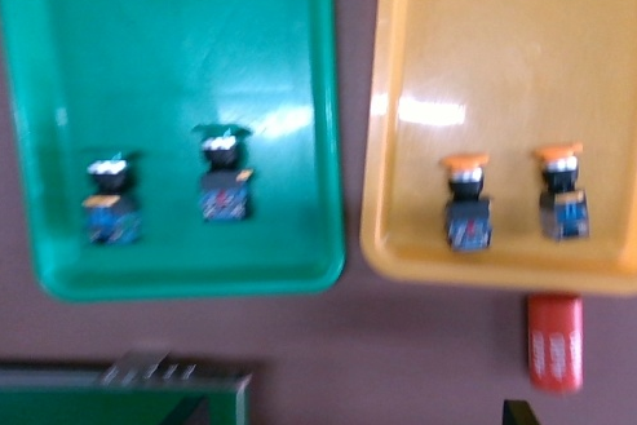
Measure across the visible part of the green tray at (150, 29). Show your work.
Real size ≈ 25.1 cm
Opposite edges: (13, 111), (335, 97)
Apparent size = √((335 - 13)² + (111 - 97)²) = 322 px
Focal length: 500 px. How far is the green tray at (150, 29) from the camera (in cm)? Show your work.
Depth = focal length · real size / apparent size = 500 · 25.1 / 322 = 39.0 cm
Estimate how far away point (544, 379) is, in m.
0.43
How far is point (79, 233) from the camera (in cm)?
42.6
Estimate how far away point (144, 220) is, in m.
0.43
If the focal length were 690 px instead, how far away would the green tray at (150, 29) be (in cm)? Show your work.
Depth = focal length · real size / apparent size = 690 · 25.1 / 322 = 53.8 cm
